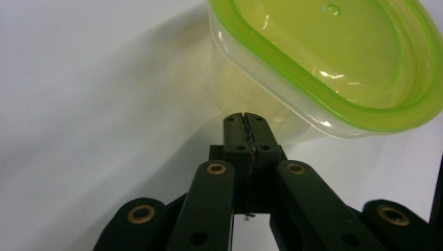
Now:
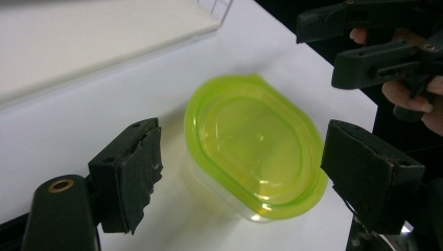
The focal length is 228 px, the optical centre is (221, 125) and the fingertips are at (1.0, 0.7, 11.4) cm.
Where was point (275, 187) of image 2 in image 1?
[363, 87]
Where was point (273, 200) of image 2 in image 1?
[364, 103]
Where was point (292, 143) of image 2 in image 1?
[382, 25]
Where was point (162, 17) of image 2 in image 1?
out of view
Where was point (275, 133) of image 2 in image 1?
[353, 8]
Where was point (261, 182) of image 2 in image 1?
[340, 77]
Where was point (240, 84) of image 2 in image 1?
out of view
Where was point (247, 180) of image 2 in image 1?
[316, 71]
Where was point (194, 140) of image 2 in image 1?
[226, 4]
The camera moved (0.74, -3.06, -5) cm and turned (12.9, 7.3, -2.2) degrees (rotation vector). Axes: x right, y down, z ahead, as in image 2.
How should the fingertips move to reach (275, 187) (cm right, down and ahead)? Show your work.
Same point in image 1: (363, 87)
Lens distortion: small
With the camera's turn undone = (363, 87) rotated by (-12.9, -7.3, 2.2) degrees = (325, 144)
Shift in x = 325 - 275 = 50 px
Pixels from centre = 325 - 221 = 104 px
Depth = (focal length · move right - pixels from centre · move ahead) / shift = (228 · 0.74 - 104 · (-5)) / 50 = (168.72 - (-520)) / 50 = 688.72 / 50 = 13.8 cm
Right of the camera = (x - centre x) · depth / focal length = (275 - 221) · 13.8 / 228 = 3.3 cm
Down from the camera = (y - centre y) · depth / focal length = (187 - 125) · 13.8 / 228 = 3.8 cm
Offset = (right, down, depth) - fingertips = (3.3, 3.8, 13.8) - (1.0, 0.7, 11.4) = (2.3, 3.1, 2.4) cm
If I closed now, would that point be between the fingertips? no
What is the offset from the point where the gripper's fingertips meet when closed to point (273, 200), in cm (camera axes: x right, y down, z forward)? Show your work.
Same point in image 1: (364, 103)
Lens distortion: small
With the camera's turn undone = (364, 103) rotated by (-12.9, -7.3, 2.2) degrees = (327, 159)
Shift in x = 327 - 273 = 54 px
Pixels from centre = 327 - 221 = 106 px
Depth = (focal length · move right - pixels from centre · move ahead) / shift = (228 · 0.74 - 106 · (-5)) / 54 = (168.72 - (-530)) / 54 = 698.72 / 54 = 12.9 cm
Right of the camera = (x - centre x) · depth / focal length = (273 - 221) · 12.9 / 228 = 2.9 cm
Down from the camera = (y - centre y) · depth / focal length = (200 - 125) · 12.9 / 228 = 4.2 cm
Offset = (right, down, depth) - fingertips = (2.9, 4.2, 12.9) - (1.0, 0.7, 11.4) = (1.9, 3.5, 1.5) cm
If I closed now, would that point be between the fingertips? no
